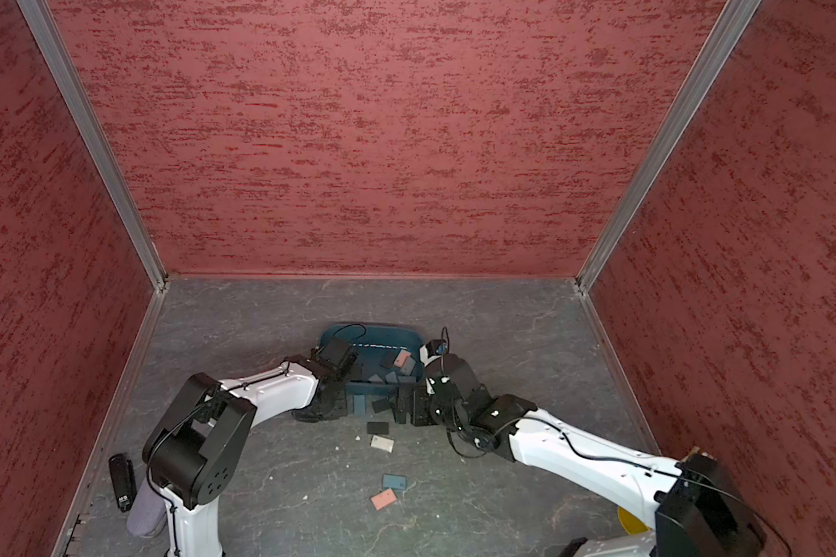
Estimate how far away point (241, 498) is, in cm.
85.9
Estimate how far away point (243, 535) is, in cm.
82.0
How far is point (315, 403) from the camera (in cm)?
71.5
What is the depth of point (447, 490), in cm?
87.1
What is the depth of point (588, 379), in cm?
103.7
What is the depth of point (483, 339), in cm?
110.7
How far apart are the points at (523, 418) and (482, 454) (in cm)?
7.5
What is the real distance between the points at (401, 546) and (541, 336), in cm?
61.2
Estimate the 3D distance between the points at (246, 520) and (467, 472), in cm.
44.0
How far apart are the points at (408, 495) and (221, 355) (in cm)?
54.0
